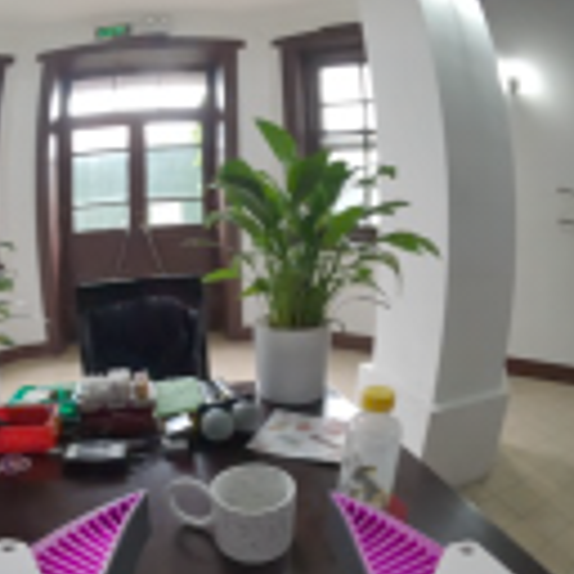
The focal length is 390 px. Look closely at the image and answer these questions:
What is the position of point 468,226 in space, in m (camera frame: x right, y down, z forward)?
(0.635, -0.227, 1.254)

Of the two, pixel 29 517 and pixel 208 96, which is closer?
pixel 29 517

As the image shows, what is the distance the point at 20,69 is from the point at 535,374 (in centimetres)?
530.3

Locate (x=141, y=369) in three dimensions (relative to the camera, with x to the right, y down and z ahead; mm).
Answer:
(-434, 243, 1100)

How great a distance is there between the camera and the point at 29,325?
9.913 ft

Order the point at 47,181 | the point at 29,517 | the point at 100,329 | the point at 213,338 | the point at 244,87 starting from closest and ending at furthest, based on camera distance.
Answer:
the point at 29,517
the point at 100,329
the point at 47,181
the point at 244,87
the point at 213,338

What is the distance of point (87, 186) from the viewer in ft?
11.132

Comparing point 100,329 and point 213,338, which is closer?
point 100,329

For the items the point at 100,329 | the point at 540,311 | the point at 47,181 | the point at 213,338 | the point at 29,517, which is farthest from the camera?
the point at 213,338

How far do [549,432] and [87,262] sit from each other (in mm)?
4049

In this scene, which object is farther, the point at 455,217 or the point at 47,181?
the point at 47,181

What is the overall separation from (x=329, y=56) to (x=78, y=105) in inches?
97.77

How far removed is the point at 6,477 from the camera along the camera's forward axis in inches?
17.23

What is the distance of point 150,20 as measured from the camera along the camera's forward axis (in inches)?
114.53

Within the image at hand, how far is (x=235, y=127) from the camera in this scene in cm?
336.3

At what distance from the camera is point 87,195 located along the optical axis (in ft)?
11.178

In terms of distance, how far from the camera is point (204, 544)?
371 mm

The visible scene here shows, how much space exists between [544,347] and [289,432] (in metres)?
2.970

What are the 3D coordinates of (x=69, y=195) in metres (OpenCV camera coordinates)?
(-2.048, -0.963, 3.314)

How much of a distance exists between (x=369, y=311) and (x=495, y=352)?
1.995 metres

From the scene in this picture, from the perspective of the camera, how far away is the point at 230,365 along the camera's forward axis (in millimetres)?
3028

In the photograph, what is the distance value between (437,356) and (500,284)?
39.2 cm

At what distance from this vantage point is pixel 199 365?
1.143m
